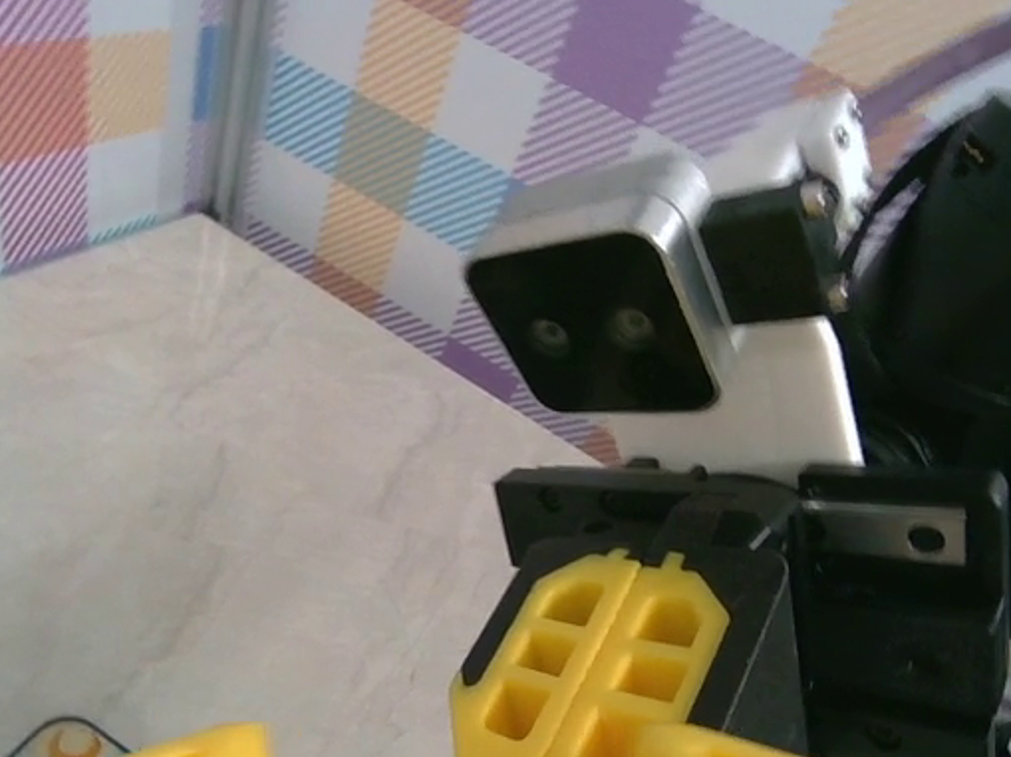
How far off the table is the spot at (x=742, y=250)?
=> 36.7 centimetres
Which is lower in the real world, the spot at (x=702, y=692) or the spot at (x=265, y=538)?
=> the spot at (x=265, y=538)
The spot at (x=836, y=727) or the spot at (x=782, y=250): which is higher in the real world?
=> the spot at (x=782, y=250)
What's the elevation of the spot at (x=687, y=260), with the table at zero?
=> 36.3 centimetres
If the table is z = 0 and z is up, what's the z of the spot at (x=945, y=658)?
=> 32.3 centimetres
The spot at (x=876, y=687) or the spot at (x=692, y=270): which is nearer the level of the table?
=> the spot at (x=876, y=687)
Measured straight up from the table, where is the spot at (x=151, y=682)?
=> 0.0 centimetres
